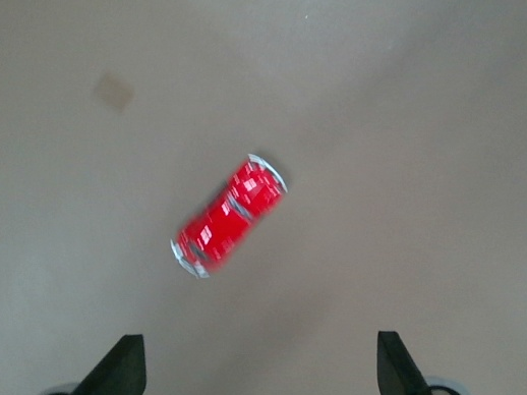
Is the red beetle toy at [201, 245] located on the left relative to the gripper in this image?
yes

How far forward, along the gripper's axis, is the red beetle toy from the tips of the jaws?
approximately 18 centimeters

